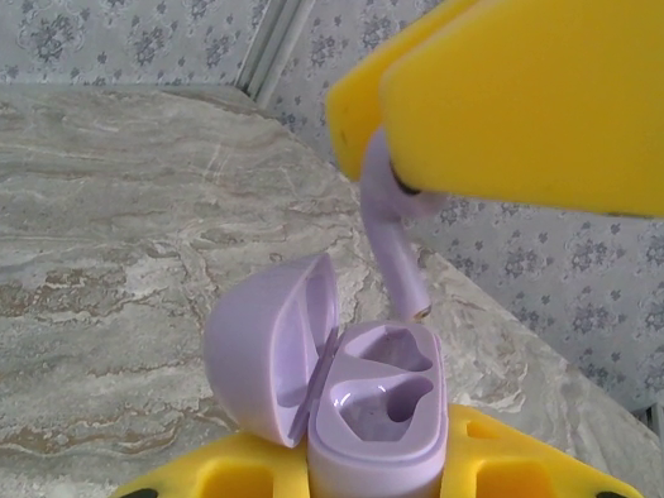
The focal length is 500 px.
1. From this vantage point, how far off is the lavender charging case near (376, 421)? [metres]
0.075 metres
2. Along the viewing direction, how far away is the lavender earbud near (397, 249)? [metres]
0.079 metres
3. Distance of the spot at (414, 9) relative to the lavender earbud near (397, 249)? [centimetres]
64.9 centimetres
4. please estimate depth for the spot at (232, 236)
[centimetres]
45.5 centimetres
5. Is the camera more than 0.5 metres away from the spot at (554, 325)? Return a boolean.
true
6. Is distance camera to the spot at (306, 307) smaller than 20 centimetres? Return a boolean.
true
